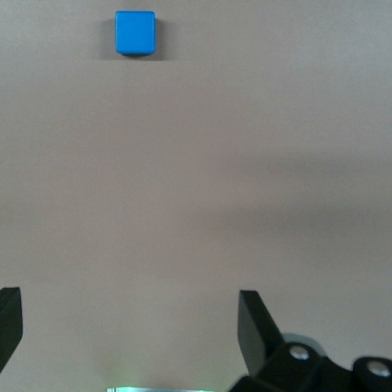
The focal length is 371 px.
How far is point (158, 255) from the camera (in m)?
0.589
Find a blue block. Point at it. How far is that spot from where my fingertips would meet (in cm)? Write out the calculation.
Where the fingertips would meet: pixel (134, 299), depth ≈ 16.4 cm
Blue block: pixel (134, 32), depth ≈ 45.6 cm
Ahead = object depth − fingertip depth = 45.6 − 16.4 = 29.2 cm
Right of the fingertips ≈ -1.9 cm
Down from the fingertips ≈ -22.3 cm
Total distance = √(ahead² + right² + down²) = √(29.2² + (-1.9)² + (-22.3)²) = 36.8 cm
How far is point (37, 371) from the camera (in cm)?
64.8
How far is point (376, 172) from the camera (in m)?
0.554
